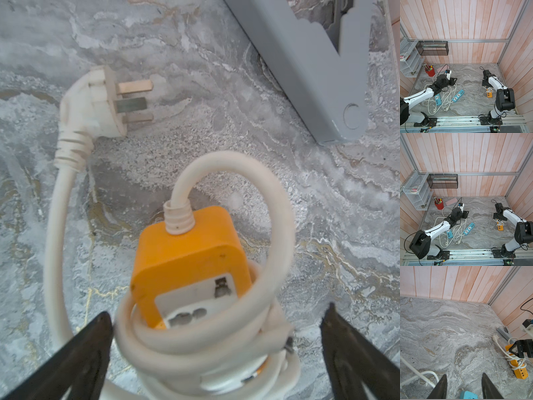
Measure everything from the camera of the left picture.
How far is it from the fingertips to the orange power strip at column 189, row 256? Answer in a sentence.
The distance separating the orange power strip at column 189, row 256 from the fingertips is 3 centimeters.
